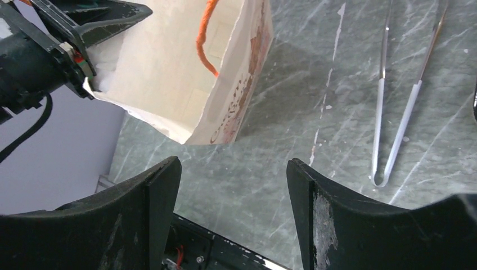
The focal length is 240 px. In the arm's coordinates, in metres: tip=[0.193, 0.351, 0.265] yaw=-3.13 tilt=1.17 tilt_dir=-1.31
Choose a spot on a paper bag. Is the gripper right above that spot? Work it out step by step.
Paper bag: at (154, 79)
Where the gripper would land: (327, 180)
Offset right in the picture: about -0.129 m
Offset up in the picture: about 0.105 m
Picture right, in the arm's axes = (cos(yaw), sin(yaw)) = (cos(-3.13), sin(-3.13)) = (-1.000, -0.012)
Picture up, in the arm's axes = (-sin(yaw), cos(yaw)) = (0.012, -1.000)
Move = offset right * picture right + offset up * picture up = -0.129 * (-1.000, -0.012) + 0.105 * (0.012, -1.000) = (0.130, -0.103) m
New position = tip + move = (0.193, 0.351) + (0.130, -0.103) = (0.323, 0.248) m
Distance to move = sqrt(0.130^2 + (-0.103)^2) = 0.166 m
Lined up (within 0.02 m)? 0.166 >= 0.02, so no
